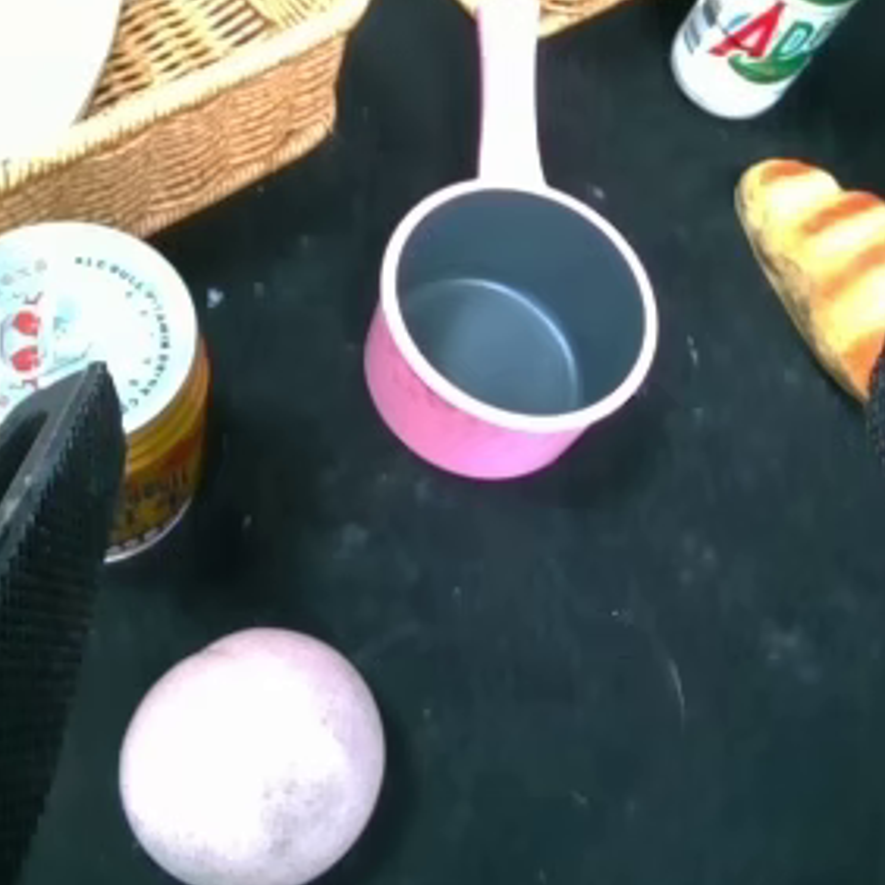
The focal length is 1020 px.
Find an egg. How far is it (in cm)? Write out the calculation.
Position in the image: (255, 732)
Endpoints: (130, 828), (375, 706)
Span in pixels = √((375 - 130)² + (828 - 706)²) = 274 px
Real span ≈ 6.7 cm
Distance = focal length × real span / span in pixels = 1020 × 6.7 / 274 = 24.9 cm
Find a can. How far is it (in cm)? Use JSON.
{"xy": [67, 296], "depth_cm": 24.5}
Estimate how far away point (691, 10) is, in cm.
42.7
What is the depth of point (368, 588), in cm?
32.1
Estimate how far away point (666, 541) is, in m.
0.350
